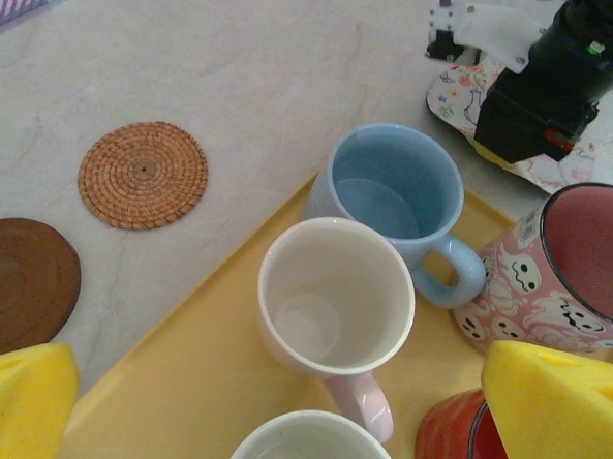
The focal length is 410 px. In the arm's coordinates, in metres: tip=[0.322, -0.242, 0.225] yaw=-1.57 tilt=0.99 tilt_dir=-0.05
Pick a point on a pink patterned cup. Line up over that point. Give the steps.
Pink patterned cup: at (547, 294)
Spot straight below the gripper: (255, 419)
Offset right in the picture ≈ 0.151 m
Offset up in the picture ≈ 0.054 m
Picture right, in the arm's axes = (cos(yaw), sin(yaw)) = (cos(-1.57), sin(-1.57)) = (0.001, -1.000)
Picture up, in the arm's axes = (-sin(yaw), cos(yaw)) = (1.000, 0.001)
Move = offset right × picture right + offset up × picture up = 0.151 × (0.001, -1.000) + 0.054 × (1.000, 0.001) = (0.054, -0.151) m
Target = tip + move = (0.322, -0.242) + (0.054, -0.151) = (0.376, -0.393) m
Distance to move = √(0.054² + (-0.151)²) = 0.160 m
Lined up to begin with (within 0.02 m)? 0.160 ≥ 0.02, so no
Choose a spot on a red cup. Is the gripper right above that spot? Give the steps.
Red cup: at (458, 428)
Spot straight below the gripper: (255, 419)
Offset right in the picture ≈ 0.105 m
Offset up in the picture ≈ -0.008 m
Picture right, in the arm's axes = (cos(yaw), sin(yaw)) = (cos(-1.57), sin(-1.57)) = (0.001, -1.000)
Picture up, in the arm's axes = (-sin(yaw), cos(yaw)) = (1.000, 0.001)
Move = offset right × picture right + offset up × picture up = 0.105 × (0.001, -1.000) + (-0.008) × (1.000, 0.001) = (-0.008, -0.105) m
Target = tip + move = (0.322, -0.242) + (-0.008, -0.105) = (0.314, -0.347) m
Distance to move = √((-0.008)² + (-0.105)²) = 0.105 m
Lined up (within 0.02 m)? 0.105 ≥ 0.02, so no
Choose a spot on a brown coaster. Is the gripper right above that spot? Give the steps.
Brown coaster: at (143, 177)
Spot straight below the gripper: (255, 419)
Offset right in the picture ≈ -0.099 m
Offset up in the picture ≈ 0.182 m
Picture right, in the arm's axes = (cos(yaw), sin(yaw)) = (cos(-1.57), sin(-1.57)) = (0.001, -1.000)
Picture up, in the arm's axes = (-sin(yaw), cos(yaw)) = (1.000, 0.001)
Move = offset right × picture right + offset up × picture up = -0.099 × (0.001, -1.000) + 0.182 × (1.000, 0.001) = (0.182, 0.099) m
Target = tip + move = (0.322, -0.242) + (0.182, 0.099) = (0.504, -0.143) m
Distance to move = √(0.182² + 0.099²) = 0.207 m
Lined up (within 0.02 m)? 0.207 ≥ 0.02, so no
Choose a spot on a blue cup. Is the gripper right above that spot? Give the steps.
Blue cup: at (389, 179)
Spot straight below the gripper: (255, 419)
Offset right in the picture ≈ 0.105 m
Offset up in the picture ≈ 0.176 m
Picture right, in the arm's axes = (cos(yaw), sin(yaw)) = (cos(-1.57), sin(-1.57)) = (0.001, -1.000)
Picture up, in the arm's axes = (-sin(yaw), cos(yaw)) = (1.000, 0.001)
Move = offset right × picture right + offset up × picture up = 0.105 × (0.001, -1.000) + 0.176 × (1.000, 0.001) = (0.176, -0.105) m
Target = tip + move = (0.322, -0.242) + (0.176, -0.105) = (0.498, -0.347) m
Distance to move = √(0.176² + (-0.105)²) = 0.205 m
Lined up (within 0.02 m)? 0.205 ≥ 0.02, so no
